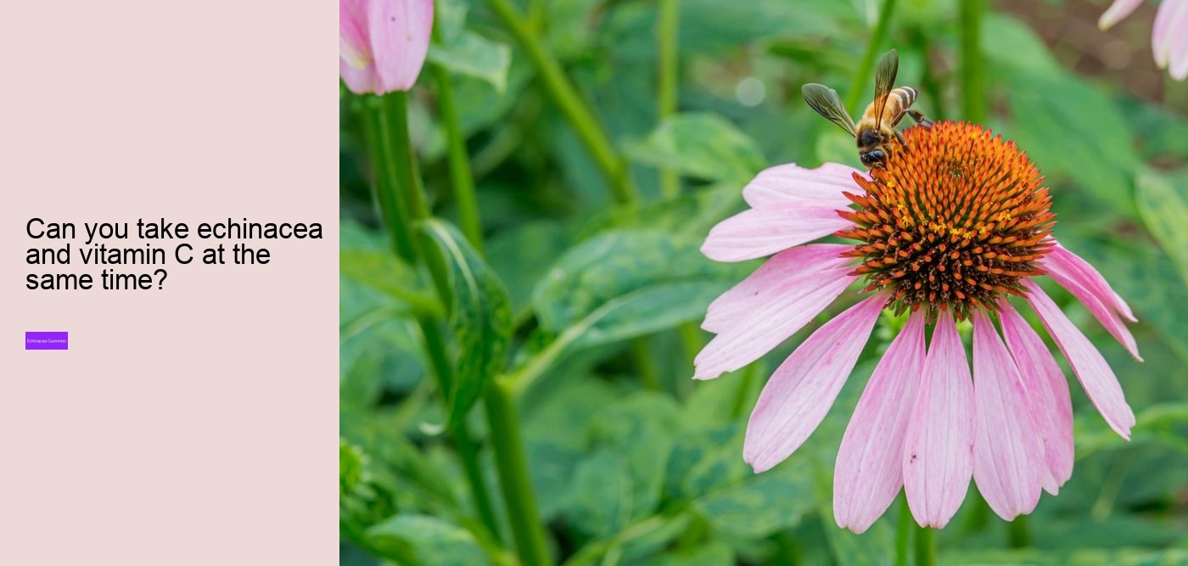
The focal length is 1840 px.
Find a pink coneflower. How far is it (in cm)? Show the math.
Location: (938, 276)
Edge pixels: (752, 183), (1069, 458)
Apparent span = sqrt((1069 - 752)^2 + (458 - 183)^2) = 420 px
Actual span ≈ 6.4 cm
Distance from the camera = focal length * actual span / apparent span = 1840 * 6.4 / 420 = 28.0 cm
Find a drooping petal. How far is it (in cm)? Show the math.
Location: (878, 434)
Edge pixels: (849, 529), (916, 313)
Apparent span = sqrt((916 - 849)^2 + (529 - 313)^2) = 226 px
Actual span ≈ 3.3 cm
Distance from the camera = focal length * actual span / apparent span = 1840 * 3.3 / 226 = 26.9 cm
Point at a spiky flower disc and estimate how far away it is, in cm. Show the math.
Location: (950, 221)
Edge pixels: (848, 254), (1041, 181)
Apparent span = sqrt((1041 - 848)^2 + (254 - 181)^2) = 206 px
Actual span ≈ 3.3 cm
Distance from the camera = focal length * actual span / apparent span = 1840 * 3.3 / 206 = 29.5 cm
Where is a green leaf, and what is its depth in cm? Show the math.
Location: (472, 316)
Edge pixels: (455, 228), (465, 417)
Apparent span = sqrt((465 - 455)^2 + (417 - 228)^2) = 189 px
Actual span ≈ 3.4 cm
Distance from the camera = focal length * actual span / apparent span = 1840 * 3.4 / 189 = 33.1 cm
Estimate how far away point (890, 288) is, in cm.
28.9
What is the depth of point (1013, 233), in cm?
29.2
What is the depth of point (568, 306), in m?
0.36
